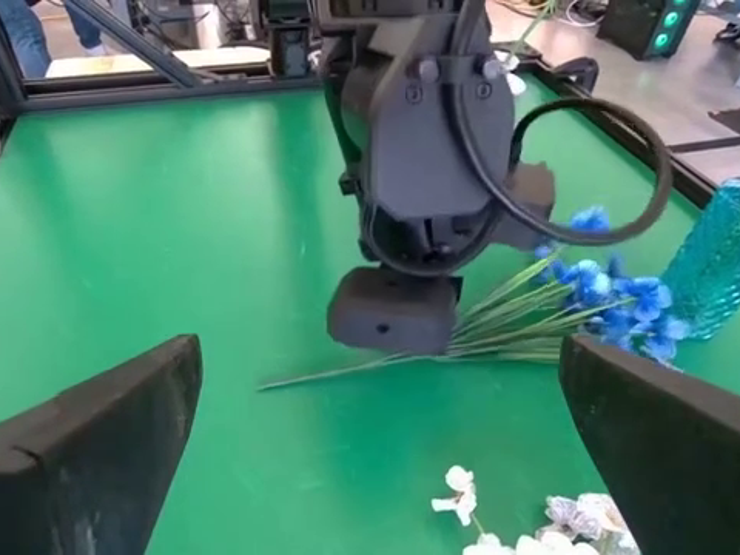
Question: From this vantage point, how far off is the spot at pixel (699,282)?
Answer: That's 381 mm.

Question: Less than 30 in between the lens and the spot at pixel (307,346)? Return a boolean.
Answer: True

